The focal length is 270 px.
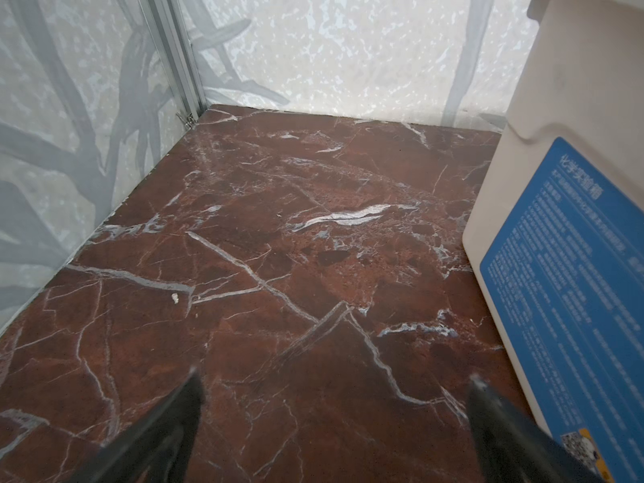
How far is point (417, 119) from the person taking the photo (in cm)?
40.7

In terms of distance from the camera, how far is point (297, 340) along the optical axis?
0.183 meters

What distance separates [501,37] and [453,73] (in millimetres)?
61

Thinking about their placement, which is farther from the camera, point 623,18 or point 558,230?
point 558,230

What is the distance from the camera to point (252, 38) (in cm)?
37.1

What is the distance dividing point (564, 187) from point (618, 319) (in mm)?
58

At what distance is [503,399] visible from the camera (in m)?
0.078

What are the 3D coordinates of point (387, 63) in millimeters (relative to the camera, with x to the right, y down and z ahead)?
(90, -227, 366)

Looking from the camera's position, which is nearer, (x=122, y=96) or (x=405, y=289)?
(x=405, y=289)

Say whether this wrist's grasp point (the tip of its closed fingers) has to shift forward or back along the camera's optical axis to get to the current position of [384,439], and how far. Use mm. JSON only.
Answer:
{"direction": "forward", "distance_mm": 54}

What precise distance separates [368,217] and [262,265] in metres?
0.105

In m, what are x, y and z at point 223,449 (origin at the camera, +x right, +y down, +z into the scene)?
(-0.052, 0.104, 0.147)

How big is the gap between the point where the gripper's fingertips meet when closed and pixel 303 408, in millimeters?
76

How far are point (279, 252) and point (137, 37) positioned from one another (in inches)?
12.74

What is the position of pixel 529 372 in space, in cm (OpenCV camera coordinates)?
(11.8, 7.0, 14.9)

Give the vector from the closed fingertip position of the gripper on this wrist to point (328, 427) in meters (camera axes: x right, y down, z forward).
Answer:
(0.001, 0.047, 0.058)

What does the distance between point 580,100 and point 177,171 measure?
327mm

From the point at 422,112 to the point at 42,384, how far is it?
0.470 metres

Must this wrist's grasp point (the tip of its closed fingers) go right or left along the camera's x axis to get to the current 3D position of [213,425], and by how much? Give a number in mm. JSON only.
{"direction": "left", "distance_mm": 63}

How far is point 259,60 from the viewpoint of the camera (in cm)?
39.0

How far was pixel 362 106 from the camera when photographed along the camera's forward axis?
409 millimetres

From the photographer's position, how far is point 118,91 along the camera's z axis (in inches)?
12.76

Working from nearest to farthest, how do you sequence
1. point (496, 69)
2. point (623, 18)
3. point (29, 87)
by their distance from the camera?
point (623, 18) → point (29, 87) → point (496, 69)

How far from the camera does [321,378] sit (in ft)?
0.550

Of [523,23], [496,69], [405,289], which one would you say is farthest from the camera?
[496,69]

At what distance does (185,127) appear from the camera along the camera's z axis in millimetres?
434

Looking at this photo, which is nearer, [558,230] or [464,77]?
[558,230]
